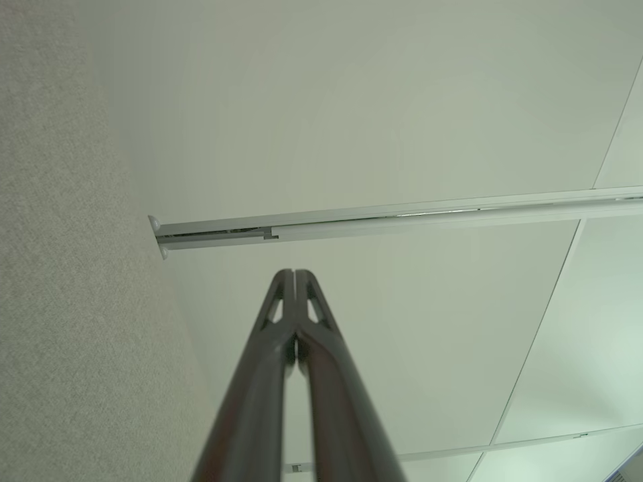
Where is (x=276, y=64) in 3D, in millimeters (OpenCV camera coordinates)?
(-81, -320, 603)

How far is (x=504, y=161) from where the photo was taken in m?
0.76

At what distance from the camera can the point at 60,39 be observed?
0.26m

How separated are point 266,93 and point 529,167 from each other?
60.4 cm

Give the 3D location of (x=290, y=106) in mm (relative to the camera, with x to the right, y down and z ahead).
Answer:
(-59, -257, 640)

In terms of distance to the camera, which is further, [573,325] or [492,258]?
[573,325]

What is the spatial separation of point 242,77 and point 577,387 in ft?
4.88

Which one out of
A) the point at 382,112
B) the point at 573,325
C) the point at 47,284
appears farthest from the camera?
the point at 573,325

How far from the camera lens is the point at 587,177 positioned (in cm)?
80.3

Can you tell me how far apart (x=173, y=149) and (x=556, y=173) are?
0.85 metres

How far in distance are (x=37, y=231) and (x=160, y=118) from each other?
1.635 feet

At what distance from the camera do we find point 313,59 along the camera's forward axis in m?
0.61

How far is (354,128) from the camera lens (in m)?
0.68

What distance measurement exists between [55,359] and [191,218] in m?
0.56

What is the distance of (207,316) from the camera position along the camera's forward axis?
0.85 meters

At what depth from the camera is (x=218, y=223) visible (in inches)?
28.90

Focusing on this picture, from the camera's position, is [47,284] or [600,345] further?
[600,345]

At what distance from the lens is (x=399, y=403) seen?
3.618 feet

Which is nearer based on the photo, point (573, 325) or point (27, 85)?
point (27, 85)

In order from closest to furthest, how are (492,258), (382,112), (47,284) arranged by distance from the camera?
(47,284)
(382,112)
(492,258)

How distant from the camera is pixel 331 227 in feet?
2.55

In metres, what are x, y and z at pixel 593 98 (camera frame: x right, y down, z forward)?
(0.576, -0.303, 0.715)

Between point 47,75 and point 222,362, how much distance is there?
0.85 metres
